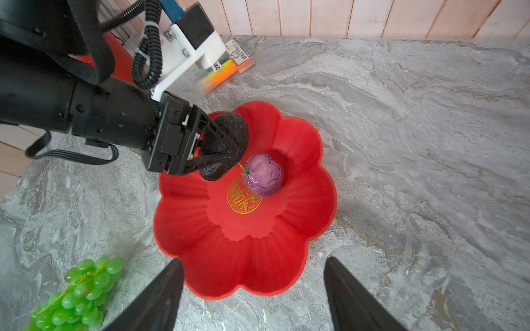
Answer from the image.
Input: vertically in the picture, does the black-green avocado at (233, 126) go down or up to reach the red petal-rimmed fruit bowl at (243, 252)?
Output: down
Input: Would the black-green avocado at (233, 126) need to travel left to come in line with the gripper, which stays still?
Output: No
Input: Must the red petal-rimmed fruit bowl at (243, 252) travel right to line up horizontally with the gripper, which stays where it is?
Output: Yes
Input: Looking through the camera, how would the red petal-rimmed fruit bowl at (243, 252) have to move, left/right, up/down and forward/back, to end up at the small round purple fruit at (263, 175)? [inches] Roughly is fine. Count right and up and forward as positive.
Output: 1, 4, 0
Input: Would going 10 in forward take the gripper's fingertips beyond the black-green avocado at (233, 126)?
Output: Yes
